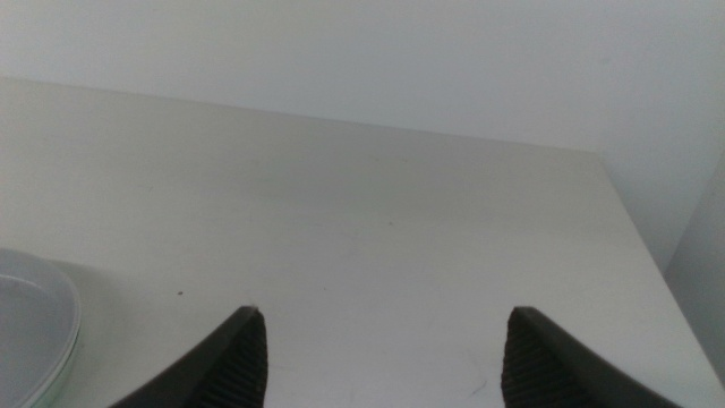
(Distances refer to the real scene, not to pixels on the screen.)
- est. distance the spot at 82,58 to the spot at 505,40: 52.1cm
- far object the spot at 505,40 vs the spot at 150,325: the spot at 505,40
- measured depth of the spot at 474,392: 31.0cm
